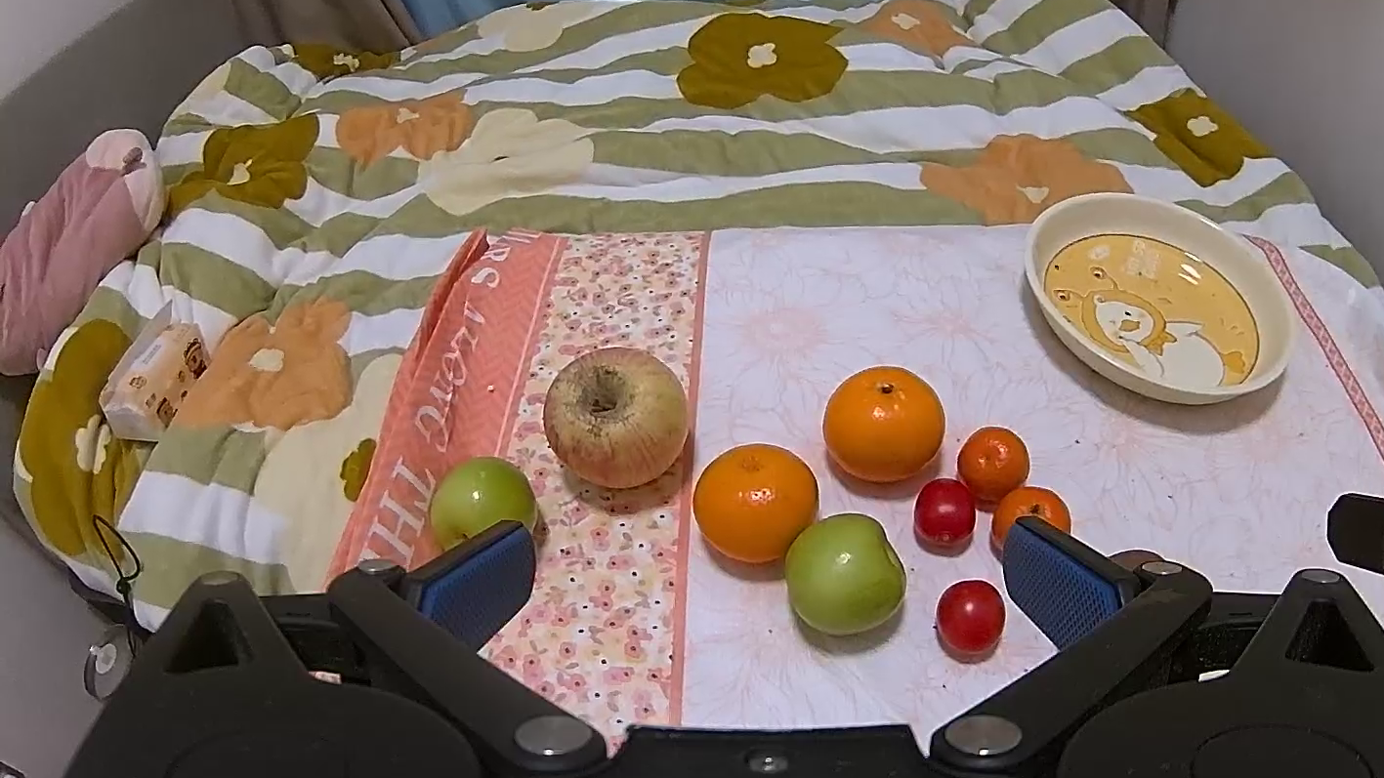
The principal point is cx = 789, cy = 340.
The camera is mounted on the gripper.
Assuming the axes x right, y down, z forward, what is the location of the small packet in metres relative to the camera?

(-0.679, 0.007, 0.601)

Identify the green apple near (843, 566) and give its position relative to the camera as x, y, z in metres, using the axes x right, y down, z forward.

(0.031, 0.085, 0.294)

